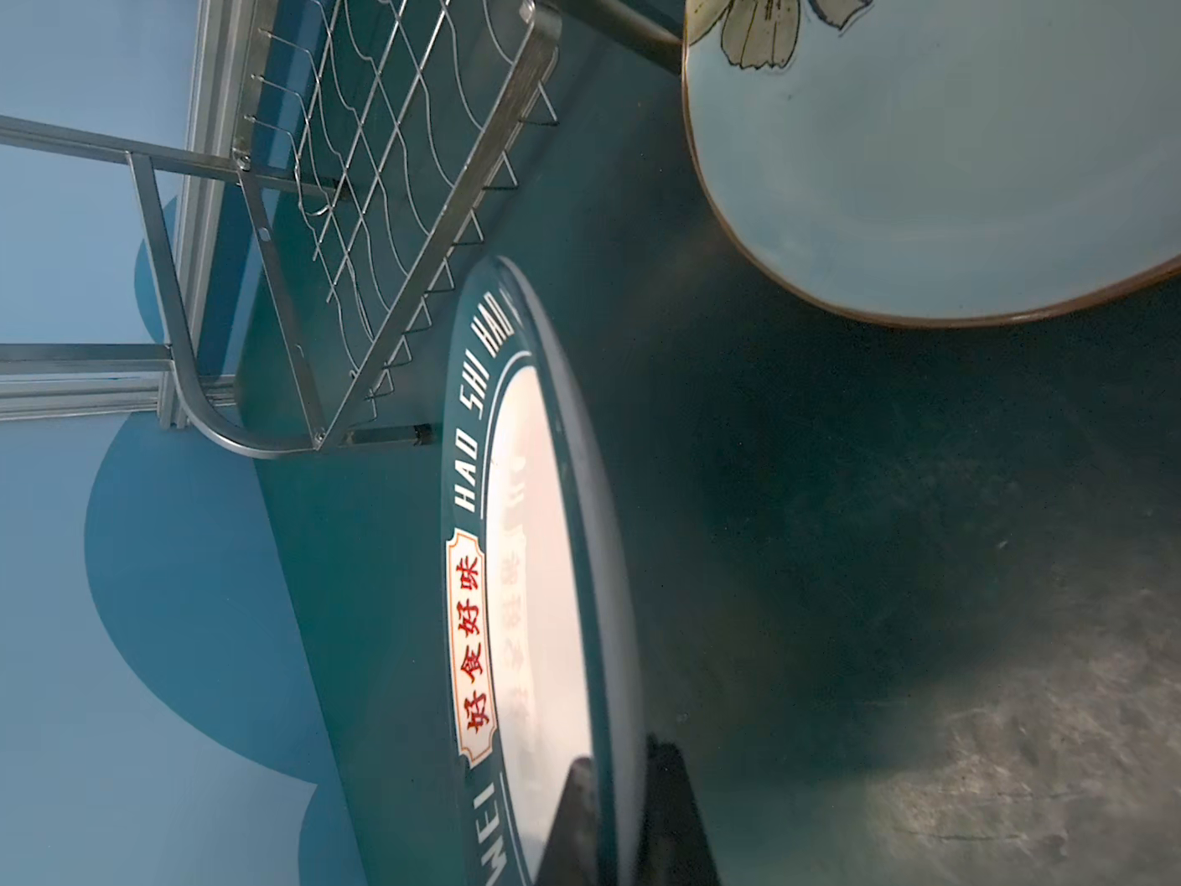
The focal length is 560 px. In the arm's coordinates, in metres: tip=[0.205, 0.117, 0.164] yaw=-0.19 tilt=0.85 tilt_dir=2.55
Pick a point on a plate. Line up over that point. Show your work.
Plate: at (961, 162)
Spot straight below the gripper: (918, 574)
Error right in the image ≈ 0.003 m
Error up in the image ≈ 0.126 m
Image right, in the arm's axes = (cos(yaw), sin(yaw)) = (cos(-0.19), sin(-0.19)) = (0.982, -0.189)
Image up, in the arm's axes = (-sin(yaw), cos(yaw)) = (0.189, 0.982)
Move = error right * image right + error up * image up = 0.003 * (0.982, -0.189) + 0.126 * (0.189, 0.982) = (0.027, 0.123) m
Goal = tip + move = (0.205, 0.117) + (0.027, 0.123) = (0.232, 0.240) m
Distance to move = sqrt(0.027^2 + 0.123^2) = 0.126 m
Lined up to begin with (within 0.02 m)? 0.126 >= 0.02, so no
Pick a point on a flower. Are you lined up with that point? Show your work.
Flower: at (766, 50)
Spot straight below the gripper: (918, 574)
Error right in the image ≈ -0.063 m
Error up in the image ≈ 0.175 m
Image right, in the arm's axes = (cos(yaw), sin(yaw)) = (cos(-0.19), sin(-0.19)) = (0.982, -0.189)
Image up, in the arm's axes = (-sin(yaw), cos(yaw)) = (0.189, 0.982)
Move = error right * image right + error up * image up = -0.063 * (0.982, -0.189) + 0.175 * (0.189, 0.982) = (-0.029, 0.184) m
Goal = tip + move = (0.205, 0.117) + (-0.029, 0.184) = (0.176, 0.301) m
Distance to move = sqrt((-0.029)^2 + 0.184^2) = 0.186 m
Lined up (within 0.02 m)? 0.186 >= 0.02, so no
